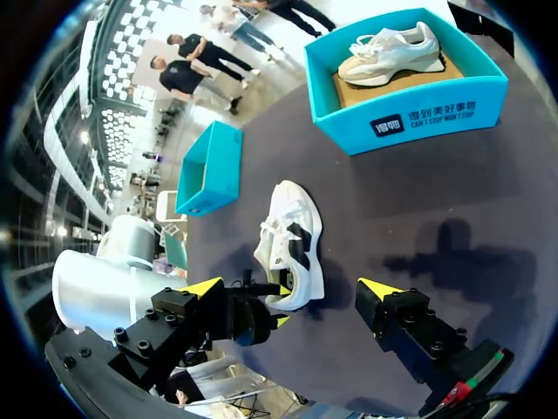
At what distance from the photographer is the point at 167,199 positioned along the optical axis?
215.5 cm

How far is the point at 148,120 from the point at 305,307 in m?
7.57

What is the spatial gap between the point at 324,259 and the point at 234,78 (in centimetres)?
332.6

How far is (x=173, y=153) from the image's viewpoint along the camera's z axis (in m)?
4.80

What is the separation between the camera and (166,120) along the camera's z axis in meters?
4.97

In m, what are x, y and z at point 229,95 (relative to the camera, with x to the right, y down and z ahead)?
(-1.198, -2.323, 2.895)

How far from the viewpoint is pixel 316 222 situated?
0.39 m

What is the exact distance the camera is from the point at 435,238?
0.24 metres

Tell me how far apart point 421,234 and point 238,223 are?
0.54 metres

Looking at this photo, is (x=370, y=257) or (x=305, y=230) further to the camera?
(x=305, y=230)

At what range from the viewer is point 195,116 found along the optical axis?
13.453 ft

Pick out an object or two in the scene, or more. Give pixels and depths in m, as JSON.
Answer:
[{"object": "teal shoebox", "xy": [410, 118], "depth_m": 0.224}, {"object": "white shoe", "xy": [292, 240], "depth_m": 0.354}]

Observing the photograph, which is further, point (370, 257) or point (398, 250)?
point (370, 257)

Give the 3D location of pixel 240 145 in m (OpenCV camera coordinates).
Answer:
(-0.202, -0.275, 0.673)

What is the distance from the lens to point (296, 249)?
0.35m

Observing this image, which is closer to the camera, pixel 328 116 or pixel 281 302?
pixel 328 116

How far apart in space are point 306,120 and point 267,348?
0.69 metres

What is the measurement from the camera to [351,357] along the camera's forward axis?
29.6 centimetres
